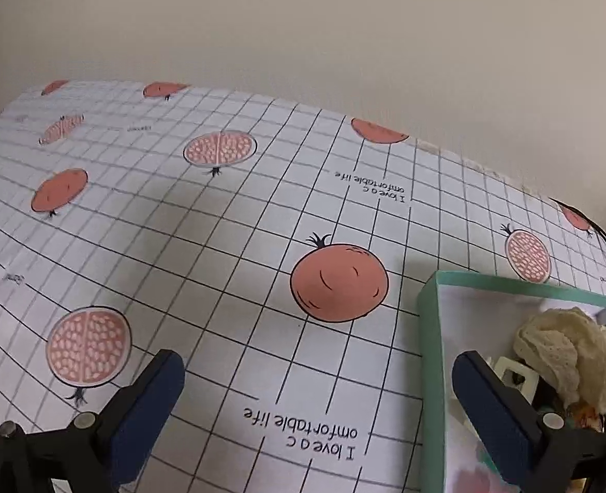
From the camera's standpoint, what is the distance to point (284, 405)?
0.167m

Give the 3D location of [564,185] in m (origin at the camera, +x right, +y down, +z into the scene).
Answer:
(0.385, -0.097, 0.347)

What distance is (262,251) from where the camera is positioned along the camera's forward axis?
0.229 m

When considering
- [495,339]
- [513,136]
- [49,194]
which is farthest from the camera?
[513,136]

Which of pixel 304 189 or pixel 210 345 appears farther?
pixel 304 189

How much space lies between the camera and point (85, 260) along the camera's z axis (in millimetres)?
209

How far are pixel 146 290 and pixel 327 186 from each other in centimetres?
17.3

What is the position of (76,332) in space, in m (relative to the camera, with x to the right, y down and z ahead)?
(-0.159, 0.057, 0.175)

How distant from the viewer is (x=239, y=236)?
236 mm

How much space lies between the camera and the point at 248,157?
292 millimetres

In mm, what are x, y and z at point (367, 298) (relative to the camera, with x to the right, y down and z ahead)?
(45, 36, 215)

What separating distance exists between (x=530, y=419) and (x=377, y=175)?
0.263 meters

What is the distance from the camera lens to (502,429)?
6.3cm

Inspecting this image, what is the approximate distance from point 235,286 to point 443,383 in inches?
5.70

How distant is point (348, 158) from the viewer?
0.305 meters

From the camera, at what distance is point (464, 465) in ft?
0.470

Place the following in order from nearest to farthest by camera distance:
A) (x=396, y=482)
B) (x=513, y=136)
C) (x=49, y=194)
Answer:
1. (x=396, y=482)
2. (x=49, y=194)
3. (x=513, y=136)

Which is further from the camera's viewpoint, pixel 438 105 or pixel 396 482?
pixel 438 105

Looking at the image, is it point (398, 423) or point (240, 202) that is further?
point (240, 202)

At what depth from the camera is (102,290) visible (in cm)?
19.6

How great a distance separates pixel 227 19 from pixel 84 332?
40.0 cm

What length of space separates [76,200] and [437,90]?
1.375 feet

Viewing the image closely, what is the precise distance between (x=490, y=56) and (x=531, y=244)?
22.4 centimetres
